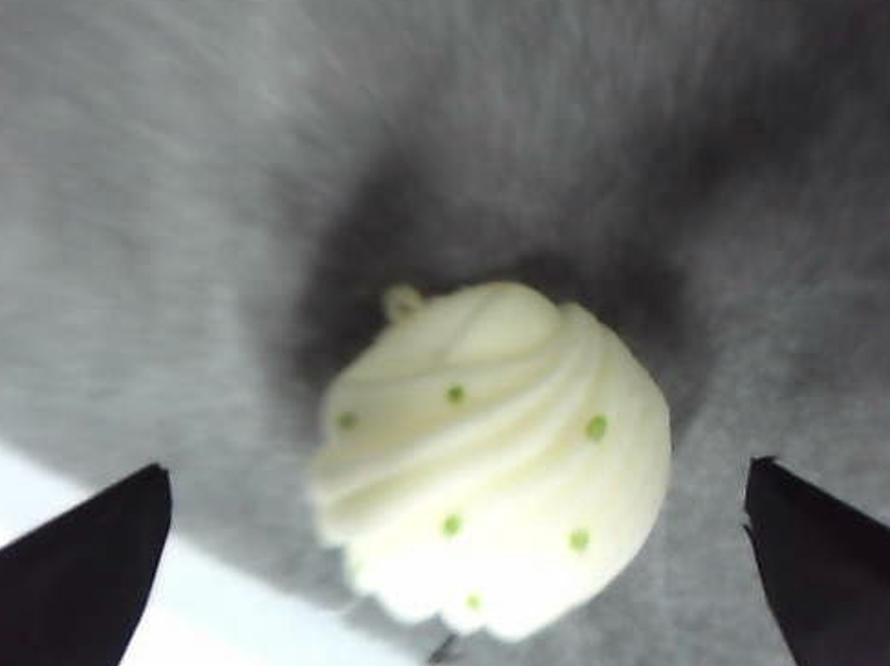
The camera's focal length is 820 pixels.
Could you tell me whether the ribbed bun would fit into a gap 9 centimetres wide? yes
